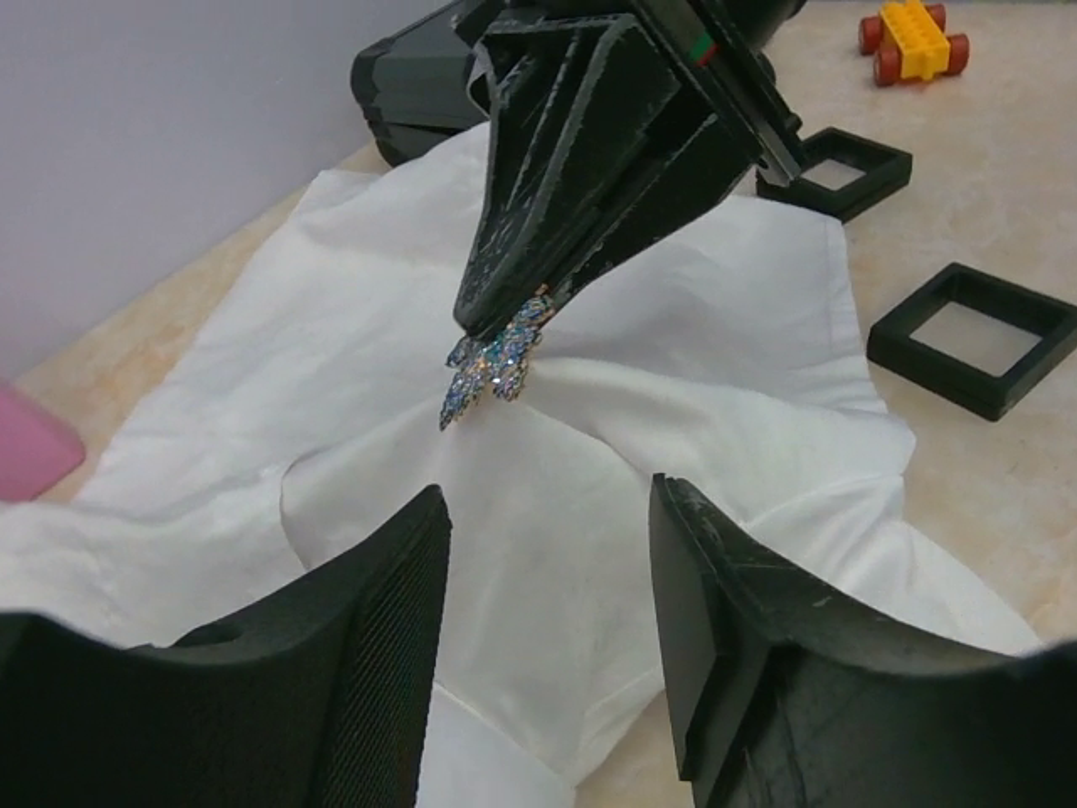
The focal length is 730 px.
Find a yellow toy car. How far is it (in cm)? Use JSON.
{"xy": [909, 46], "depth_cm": 54.0}
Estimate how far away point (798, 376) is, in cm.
35.7
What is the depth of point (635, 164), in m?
0.180
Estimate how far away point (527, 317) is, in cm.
18.0
